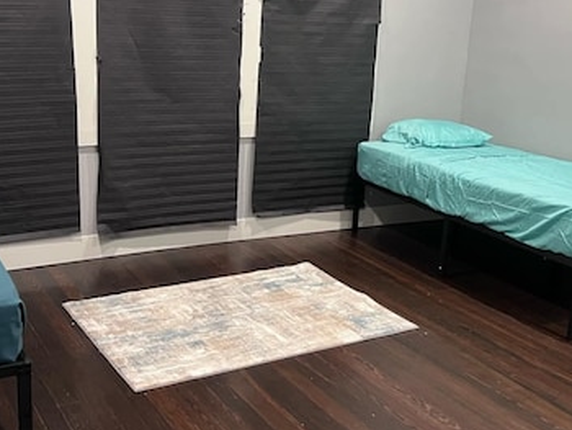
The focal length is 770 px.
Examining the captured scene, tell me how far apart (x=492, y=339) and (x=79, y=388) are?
1771 mm

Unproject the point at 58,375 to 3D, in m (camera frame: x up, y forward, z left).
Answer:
(-0.60, 2.92, 0.86)

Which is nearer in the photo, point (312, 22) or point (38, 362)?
point (38, 362)

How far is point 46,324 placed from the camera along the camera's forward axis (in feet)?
11.0

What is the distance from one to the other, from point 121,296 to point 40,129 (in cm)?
93

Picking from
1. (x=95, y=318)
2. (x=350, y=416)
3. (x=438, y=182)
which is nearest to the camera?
(x=350, y=416)

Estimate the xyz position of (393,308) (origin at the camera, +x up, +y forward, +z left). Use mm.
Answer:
(-442, 3720, -510)

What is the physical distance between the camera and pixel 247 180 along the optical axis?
14.9 feet

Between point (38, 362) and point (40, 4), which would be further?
point (40, 4)

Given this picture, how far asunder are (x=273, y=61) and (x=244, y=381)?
2072 mm

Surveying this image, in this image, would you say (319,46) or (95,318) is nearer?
(95,318)

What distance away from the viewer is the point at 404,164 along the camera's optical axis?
433 centimetres

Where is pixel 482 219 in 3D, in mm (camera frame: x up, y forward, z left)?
(-22, 3833, -970)

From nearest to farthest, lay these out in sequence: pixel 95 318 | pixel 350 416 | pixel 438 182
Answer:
pixel 350 416, pixel 95 318, pixel 438 182

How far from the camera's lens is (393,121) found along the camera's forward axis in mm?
4936

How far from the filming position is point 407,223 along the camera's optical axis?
16.9 feet

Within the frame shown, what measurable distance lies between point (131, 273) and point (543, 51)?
2.69m

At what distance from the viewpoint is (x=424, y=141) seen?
15.0ft

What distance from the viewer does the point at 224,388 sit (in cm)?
289

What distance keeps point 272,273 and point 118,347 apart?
1.13 meters

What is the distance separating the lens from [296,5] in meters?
4.36

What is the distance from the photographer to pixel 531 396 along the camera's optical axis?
9.76 ft

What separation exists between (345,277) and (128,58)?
1.61 m
